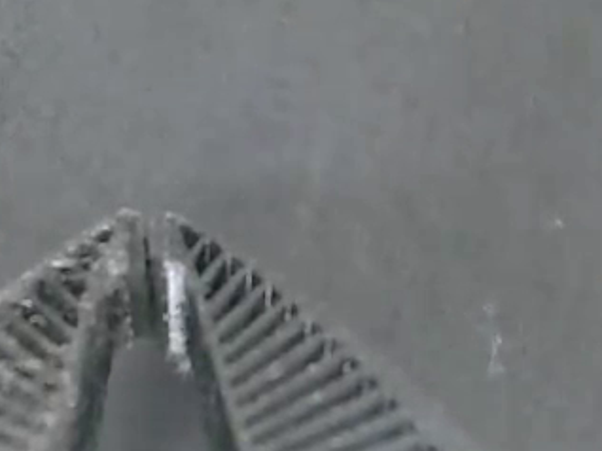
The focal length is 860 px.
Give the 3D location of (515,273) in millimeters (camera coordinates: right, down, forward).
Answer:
(40, 9, 170)

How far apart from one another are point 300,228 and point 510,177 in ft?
0.146

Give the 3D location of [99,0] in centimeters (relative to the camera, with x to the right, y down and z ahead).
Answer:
(-3.4, -3.8, 14.2)

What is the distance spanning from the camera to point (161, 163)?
0.477 feet

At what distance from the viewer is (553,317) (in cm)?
17.3

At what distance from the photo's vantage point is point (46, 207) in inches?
5.44

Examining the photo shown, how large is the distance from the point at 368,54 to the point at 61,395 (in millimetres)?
93

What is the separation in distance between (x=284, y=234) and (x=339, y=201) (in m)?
0.012

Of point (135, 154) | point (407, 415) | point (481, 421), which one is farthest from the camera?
point (481, 421)

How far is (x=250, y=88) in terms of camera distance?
5.97 inches

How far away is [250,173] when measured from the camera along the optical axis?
151mm

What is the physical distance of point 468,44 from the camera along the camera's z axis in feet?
0.552

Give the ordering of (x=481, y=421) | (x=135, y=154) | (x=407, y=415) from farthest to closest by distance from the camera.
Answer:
(x=481, y=421) > (x=135, y=154) > (x=407, y=415)

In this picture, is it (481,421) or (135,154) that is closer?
(135,154)

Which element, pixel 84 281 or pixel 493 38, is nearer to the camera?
pixel 84 281

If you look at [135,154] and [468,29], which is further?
[468,29]

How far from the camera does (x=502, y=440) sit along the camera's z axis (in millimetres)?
168

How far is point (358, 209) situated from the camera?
0.521 feet

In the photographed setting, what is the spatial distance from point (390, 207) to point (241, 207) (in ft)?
0.095

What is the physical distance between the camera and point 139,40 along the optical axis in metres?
0.144

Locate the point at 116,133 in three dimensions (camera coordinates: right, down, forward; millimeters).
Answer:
(-31, -15, 143)

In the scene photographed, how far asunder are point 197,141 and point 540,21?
75 millimetres
